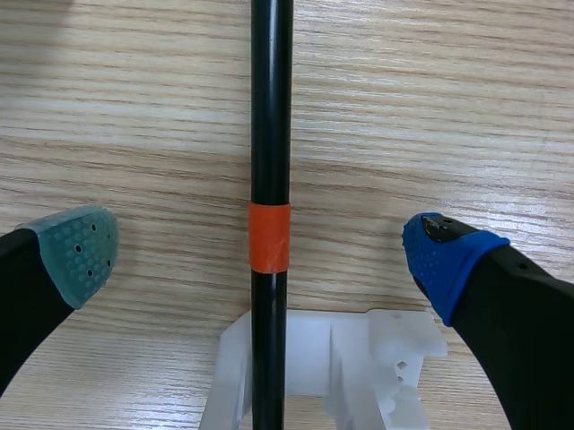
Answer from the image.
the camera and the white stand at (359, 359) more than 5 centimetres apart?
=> yep
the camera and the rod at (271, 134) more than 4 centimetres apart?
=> yep
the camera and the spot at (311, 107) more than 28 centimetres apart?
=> nope
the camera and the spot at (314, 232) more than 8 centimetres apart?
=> yep
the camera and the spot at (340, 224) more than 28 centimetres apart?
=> nope
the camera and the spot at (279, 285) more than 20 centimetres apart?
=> nope
